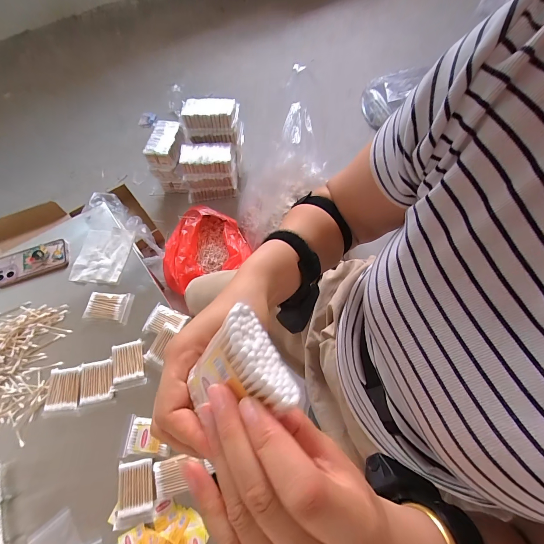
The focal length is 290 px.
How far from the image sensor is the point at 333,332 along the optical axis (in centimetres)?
46.5

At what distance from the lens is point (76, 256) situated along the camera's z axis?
70.1 centimetres

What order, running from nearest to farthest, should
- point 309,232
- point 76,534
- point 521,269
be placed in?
point 521,269 < point 309,232 < point 76,534

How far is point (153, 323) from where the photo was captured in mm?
606

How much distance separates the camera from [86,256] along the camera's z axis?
69.5 centimetres

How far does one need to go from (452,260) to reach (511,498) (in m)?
0.153

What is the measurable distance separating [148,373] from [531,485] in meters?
0.586

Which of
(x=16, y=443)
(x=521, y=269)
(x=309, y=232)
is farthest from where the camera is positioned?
(x=16, y=443)

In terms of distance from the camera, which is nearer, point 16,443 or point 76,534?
point 76,534

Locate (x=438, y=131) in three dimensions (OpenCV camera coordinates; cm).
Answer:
(11.7, -9.9, 20.6)

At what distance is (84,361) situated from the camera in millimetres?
580

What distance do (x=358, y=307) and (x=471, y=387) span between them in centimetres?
21.3

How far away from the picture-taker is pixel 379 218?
35.4cm

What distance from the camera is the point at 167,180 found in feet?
4.160

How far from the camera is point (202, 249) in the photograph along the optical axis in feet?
3.787

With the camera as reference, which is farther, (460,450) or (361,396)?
(361,396)

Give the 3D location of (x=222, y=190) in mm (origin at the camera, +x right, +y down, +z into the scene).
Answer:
(-209, -346, 1245)

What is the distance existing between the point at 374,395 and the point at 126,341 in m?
0.490

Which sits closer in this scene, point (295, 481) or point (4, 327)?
point (295, 481)

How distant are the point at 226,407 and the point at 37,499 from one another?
25.32 inches

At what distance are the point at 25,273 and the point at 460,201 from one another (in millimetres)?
833

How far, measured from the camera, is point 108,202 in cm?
111.8

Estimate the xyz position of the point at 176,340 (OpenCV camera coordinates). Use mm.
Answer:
(-67, 48, 206)
